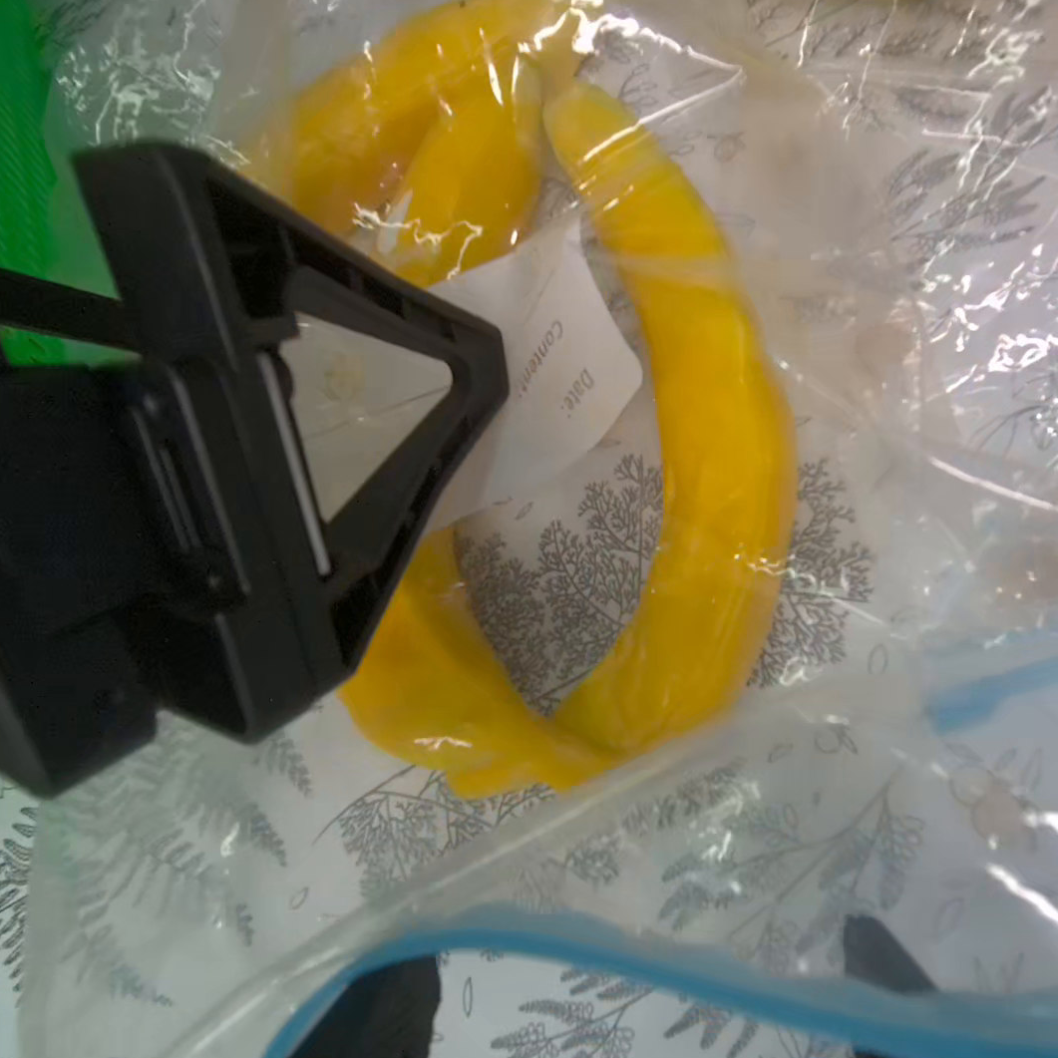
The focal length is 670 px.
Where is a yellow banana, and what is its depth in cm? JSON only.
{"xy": [470, 189], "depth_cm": 18.3}
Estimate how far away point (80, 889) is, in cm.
19.8
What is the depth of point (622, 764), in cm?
15.7
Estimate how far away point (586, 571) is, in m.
0.18
